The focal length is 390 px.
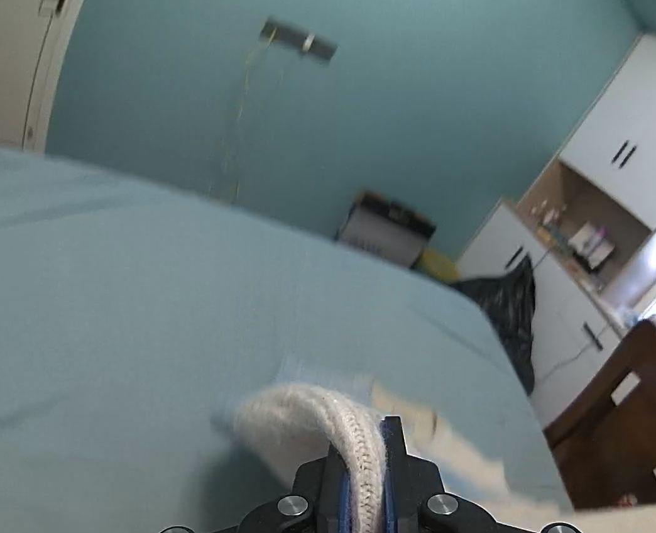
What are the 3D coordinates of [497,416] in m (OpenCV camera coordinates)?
(0.411, 0.359, 0.829)

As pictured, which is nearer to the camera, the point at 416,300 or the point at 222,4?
the point at 416,300

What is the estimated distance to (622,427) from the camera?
668 mm

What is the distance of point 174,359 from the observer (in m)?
0.568

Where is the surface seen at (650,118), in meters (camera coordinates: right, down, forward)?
(1.569, -0.835, 1.349)

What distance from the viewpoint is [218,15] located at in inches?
52.82

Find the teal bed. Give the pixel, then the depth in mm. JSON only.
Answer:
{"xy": [78, 298], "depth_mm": 563}

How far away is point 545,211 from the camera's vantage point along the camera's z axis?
6.540ft

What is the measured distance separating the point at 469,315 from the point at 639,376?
593mm

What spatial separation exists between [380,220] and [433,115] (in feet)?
1.908

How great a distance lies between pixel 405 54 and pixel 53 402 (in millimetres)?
1749

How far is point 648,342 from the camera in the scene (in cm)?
66.2

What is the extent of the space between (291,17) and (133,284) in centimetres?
133.3

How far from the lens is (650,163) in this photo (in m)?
1.314

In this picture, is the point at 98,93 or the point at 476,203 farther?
the point at 476,203

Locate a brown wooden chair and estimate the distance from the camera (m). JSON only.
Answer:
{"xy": [644, 436], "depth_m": 0.603}

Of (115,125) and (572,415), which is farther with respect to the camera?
(115,125)

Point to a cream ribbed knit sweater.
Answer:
(311, 417)

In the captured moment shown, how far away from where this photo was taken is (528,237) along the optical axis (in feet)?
5.720

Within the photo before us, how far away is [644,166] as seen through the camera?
1.346 m
